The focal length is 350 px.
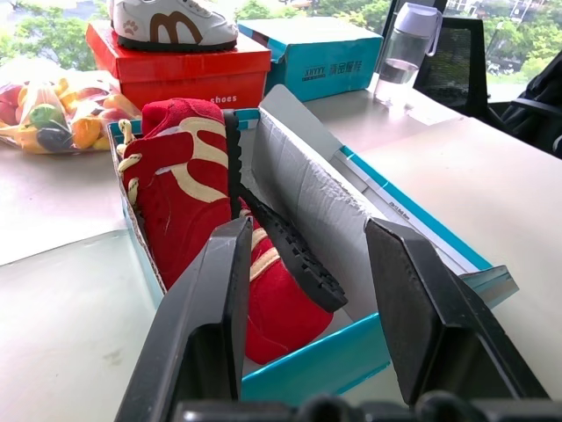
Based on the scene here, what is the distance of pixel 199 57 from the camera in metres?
0.38

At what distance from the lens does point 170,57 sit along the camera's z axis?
0.36 meters

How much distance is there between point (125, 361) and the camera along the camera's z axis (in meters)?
0.20

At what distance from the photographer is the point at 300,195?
253 mm

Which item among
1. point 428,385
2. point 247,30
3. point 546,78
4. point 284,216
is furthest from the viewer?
point 546,78

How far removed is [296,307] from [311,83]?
408 millimetres

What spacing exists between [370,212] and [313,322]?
0.233ft

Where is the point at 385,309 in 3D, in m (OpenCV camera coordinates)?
(0.026, 0.024, 0.085)

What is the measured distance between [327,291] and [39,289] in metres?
0.19

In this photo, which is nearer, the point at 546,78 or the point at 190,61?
the point at 190,61

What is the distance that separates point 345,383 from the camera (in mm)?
192

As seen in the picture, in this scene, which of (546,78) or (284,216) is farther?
(546,78)

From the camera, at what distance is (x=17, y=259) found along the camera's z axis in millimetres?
240

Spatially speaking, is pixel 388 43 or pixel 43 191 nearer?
pixel 43 191

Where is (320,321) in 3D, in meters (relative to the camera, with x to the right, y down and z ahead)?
(0.021, 0.059, 0.186)

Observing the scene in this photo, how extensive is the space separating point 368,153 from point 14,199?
1.225 feet

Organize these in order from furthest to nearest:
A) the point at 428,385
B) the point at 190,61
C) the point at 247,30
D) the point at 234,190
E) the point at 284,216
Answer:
the point at 247,30, the point at 190,61, the point at 284,216, the point at 234,190, the point at 428,385

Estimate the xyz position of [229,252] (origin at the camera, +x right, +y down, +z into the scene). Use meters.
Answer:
(-0.011, 0.009, 0.074)

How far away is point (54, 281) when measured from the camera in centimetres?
23.2

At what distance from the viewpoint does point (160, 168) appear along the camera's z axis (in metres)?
0.20

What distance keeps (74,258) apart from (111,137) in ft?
0.30

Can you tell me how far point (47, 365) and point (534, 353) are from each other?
314 millimetres

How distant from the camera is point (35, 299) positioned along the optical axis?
0.728ft
